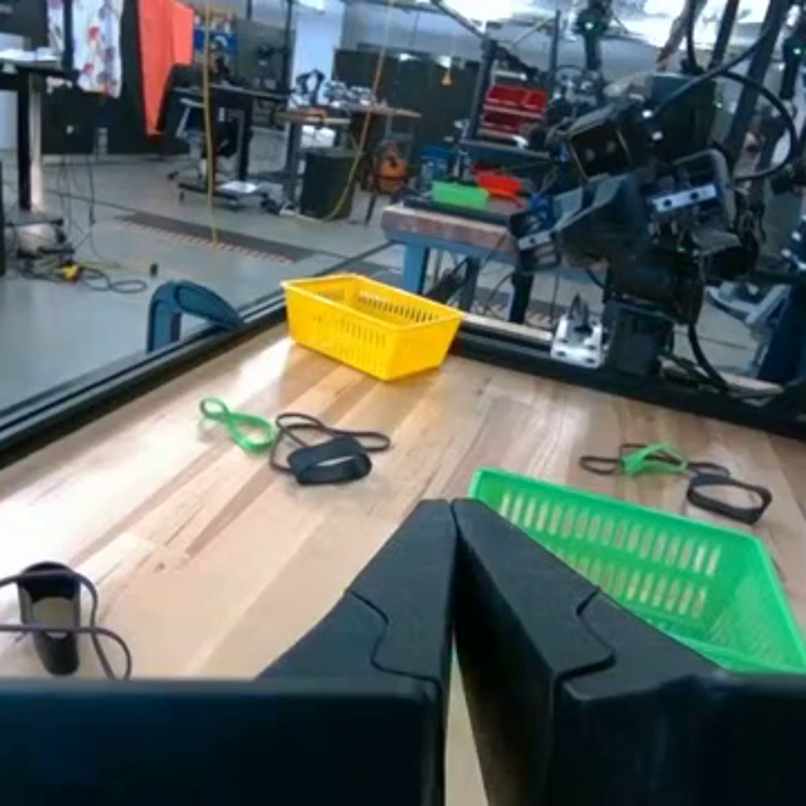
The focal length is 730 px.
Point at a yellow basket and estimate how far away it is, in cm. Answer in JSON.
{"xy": [363, 323], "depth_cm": 64.9}
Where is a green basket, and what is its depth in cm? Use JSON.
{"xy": [681, 569], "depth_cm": 38.4}
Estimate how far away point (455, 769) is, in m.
0.28
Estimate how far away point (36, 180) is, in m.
4.62
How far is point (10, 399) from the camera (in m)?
2.47
